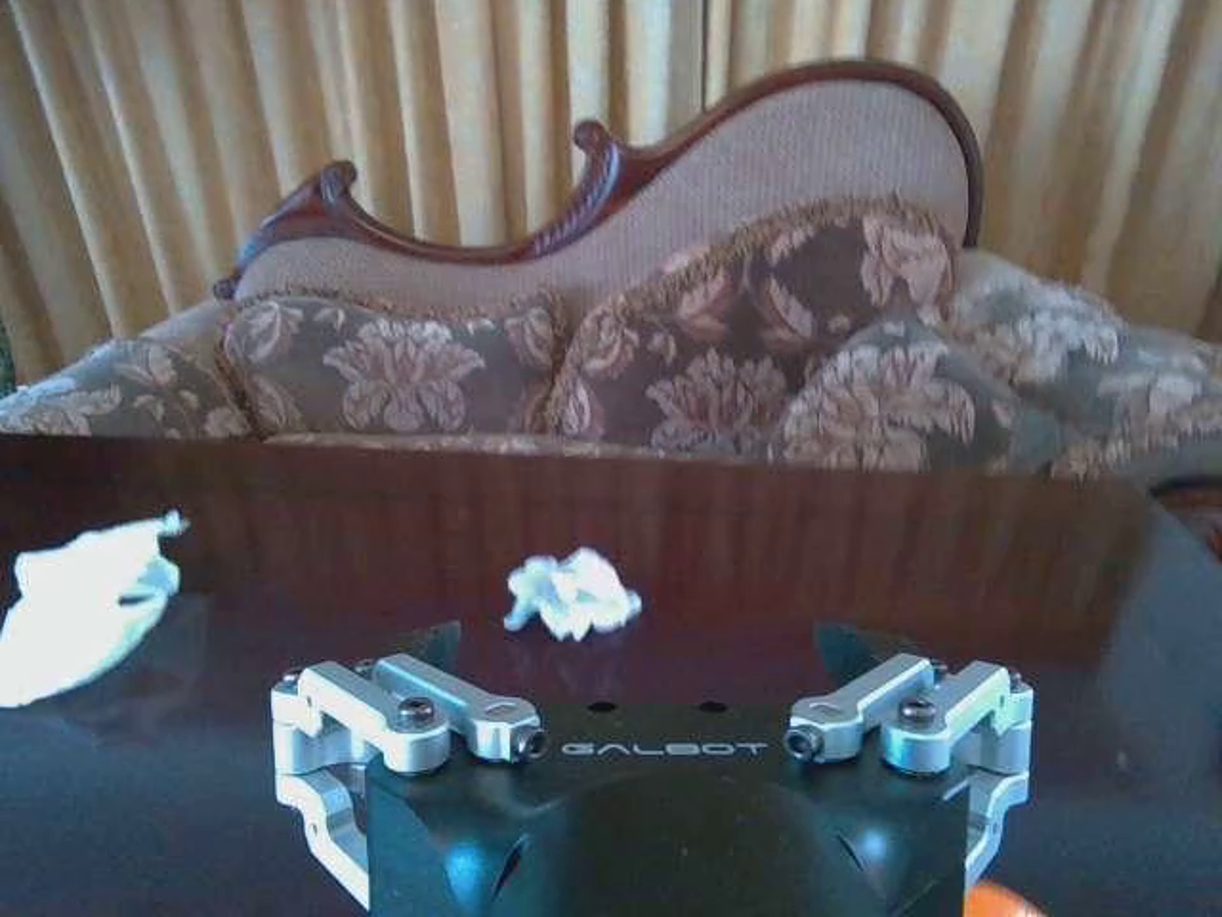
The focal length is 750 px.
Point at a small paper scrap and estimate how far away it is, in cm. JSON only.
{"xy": [569, 595], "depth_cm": 38.3}
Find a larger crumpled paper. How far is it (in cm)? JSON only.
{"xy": [86, 598], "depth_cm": 36.0}
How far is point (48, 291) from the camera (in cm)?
240.2
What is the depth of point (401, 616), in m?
0.40
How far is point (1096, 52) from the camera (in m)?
1.86
